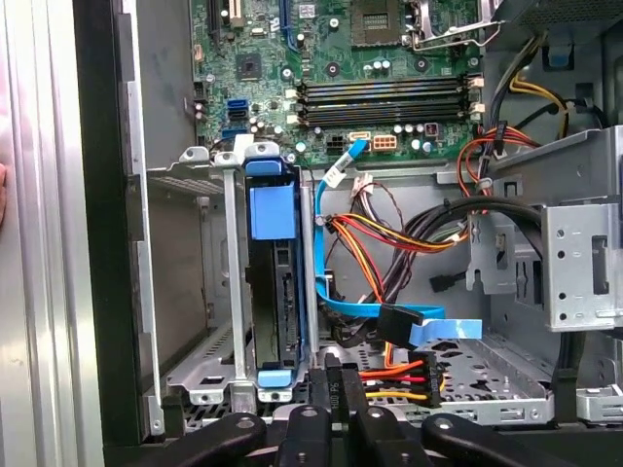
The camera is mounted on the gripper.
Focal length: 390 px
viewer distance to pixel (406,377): 17 cm.
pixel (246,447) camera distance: 10 cm.
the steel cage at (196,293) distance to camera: 31 cm.
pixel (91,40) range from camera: 17 cm.
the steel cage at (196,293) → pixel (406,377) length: 20 cm.
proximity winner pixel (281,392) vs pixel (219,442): Pixel (219,442).
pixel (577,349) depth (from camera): 20 cm.
